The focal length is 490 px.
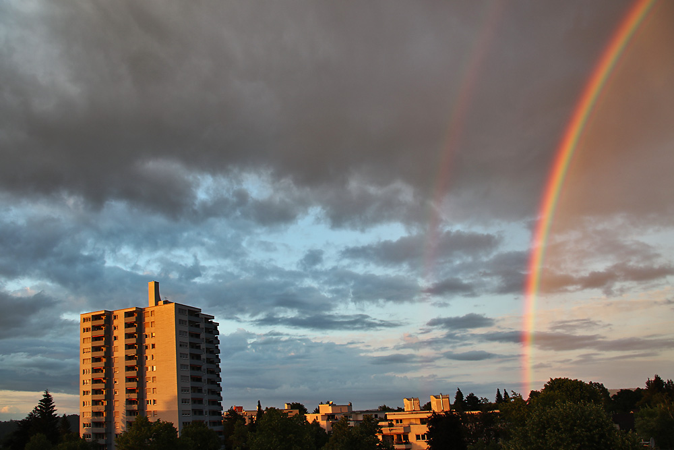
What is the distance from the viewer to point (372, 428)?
6625 centimetres

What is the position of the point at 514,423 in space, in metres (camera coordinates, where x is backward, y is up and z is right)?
(-72.44, -29.11, 26.09)

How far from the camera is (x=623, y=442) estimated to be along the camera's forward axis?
121 feet

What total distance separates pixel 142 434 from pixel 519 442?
50257 millimetres

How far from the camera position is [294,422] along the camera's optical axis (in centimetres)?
6166

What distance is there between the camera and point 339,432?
65.4m

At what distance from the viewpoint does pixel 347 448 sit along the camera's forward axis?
63469 mm

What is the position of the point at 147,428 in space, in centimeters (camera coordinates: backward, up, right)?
(-6838, -2823, -2631)

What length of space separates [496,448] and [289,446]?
34831 mm

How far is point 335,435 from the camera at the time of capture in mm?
65188

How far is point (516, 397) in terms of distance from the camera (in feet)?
261

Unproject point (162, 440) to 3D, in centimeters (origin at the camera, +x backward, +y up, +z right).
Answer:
(-6838, -2981, -2416)

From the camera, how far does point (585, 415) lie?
3953cm

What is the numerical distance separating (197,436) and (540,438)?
57.1 meters

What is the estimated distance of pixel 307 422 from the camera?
70125mm

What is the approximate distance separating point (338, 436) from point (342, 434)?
0.67 meters
